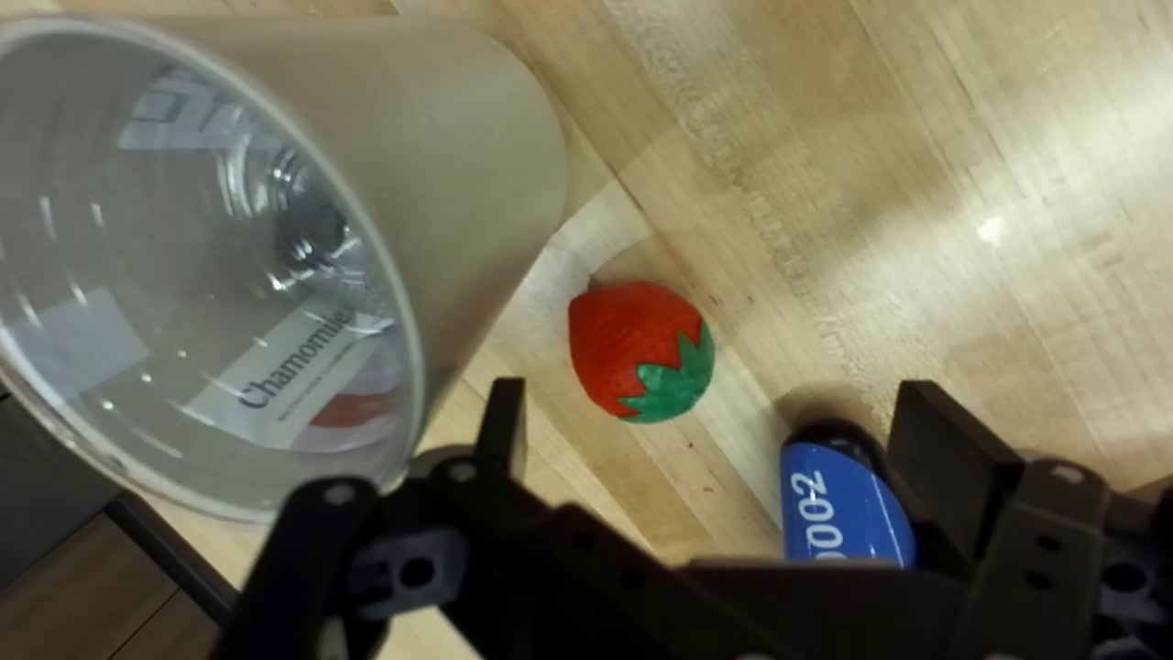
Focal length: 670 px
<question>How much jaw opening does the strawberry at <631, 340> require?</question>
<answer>44 mm.</answer>
